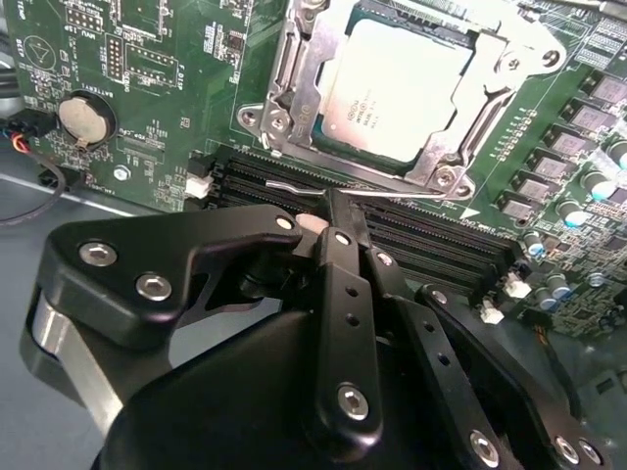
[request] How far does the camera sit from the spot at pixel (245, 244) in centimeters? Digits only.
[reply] 9.6
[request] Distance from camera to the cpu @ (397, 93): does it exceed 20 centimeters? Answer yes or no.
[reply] no
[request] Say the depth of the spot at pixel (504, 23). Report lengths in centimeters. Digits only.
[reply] 12.4
